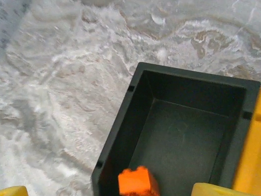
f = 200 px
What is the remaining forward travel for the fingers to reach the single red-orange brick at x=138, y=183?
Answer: about 8.0 centimetres
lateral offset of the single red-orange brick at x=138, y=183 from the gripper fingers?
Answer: right 3.0 centimetres
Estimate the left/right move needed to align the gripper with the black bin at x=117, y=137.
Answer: right 1.0 centimetres
